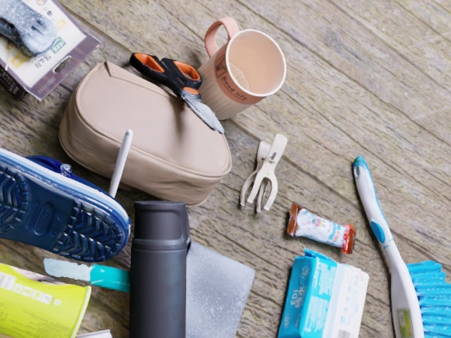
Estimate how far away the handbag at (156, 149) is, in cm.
93.1
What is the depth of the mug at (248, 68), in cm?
98.0
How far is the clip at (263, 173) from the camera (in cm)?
101.8
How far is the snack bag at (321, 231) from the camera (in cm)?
104.5
